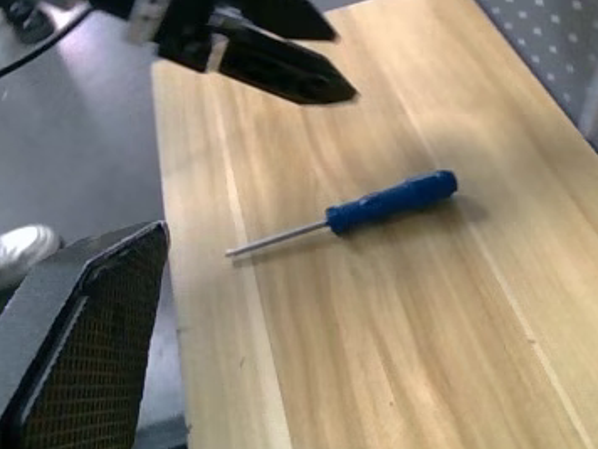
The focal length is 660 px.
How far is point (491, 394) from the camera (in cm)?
33.6
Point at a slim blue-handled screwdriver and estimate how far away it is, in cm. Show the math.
Position in the image: (422, 190)
Edges: (228, 256), (456, 180)
Apparent size = sqrt((456 - 228)^2 + (256 - 180)^2) = 240 px
Real size: about 15.5 cm
Depth = focal length * real size / apparent size = 660 * 15.5 / 240 = 42.6 cm
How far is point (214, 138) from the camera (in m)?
0.512
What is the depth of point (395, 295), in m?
0.387
